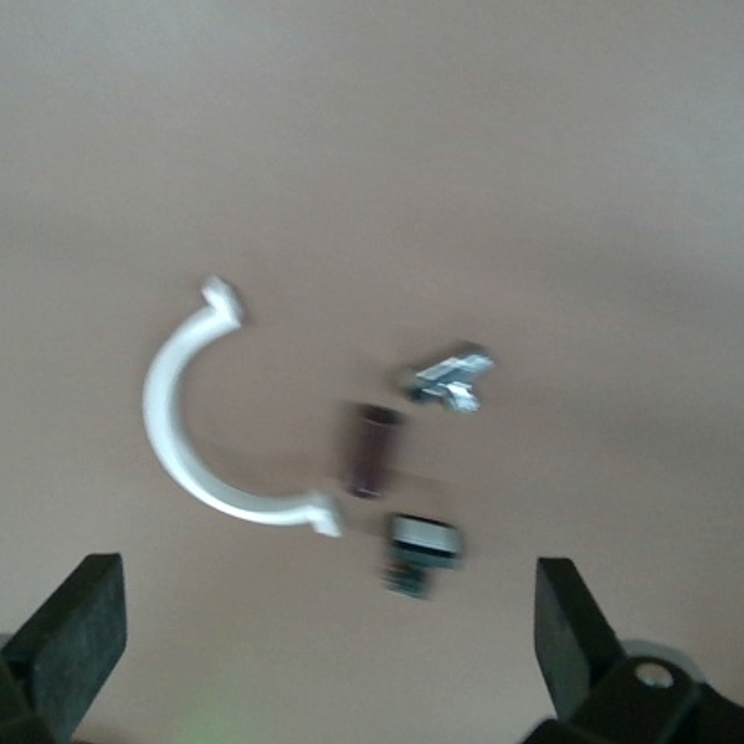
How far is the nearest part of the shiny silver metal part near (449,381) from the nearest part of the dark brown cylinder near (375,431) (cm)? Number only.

1.6

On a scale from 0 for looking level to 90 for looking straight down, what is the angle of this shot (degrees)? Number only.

70

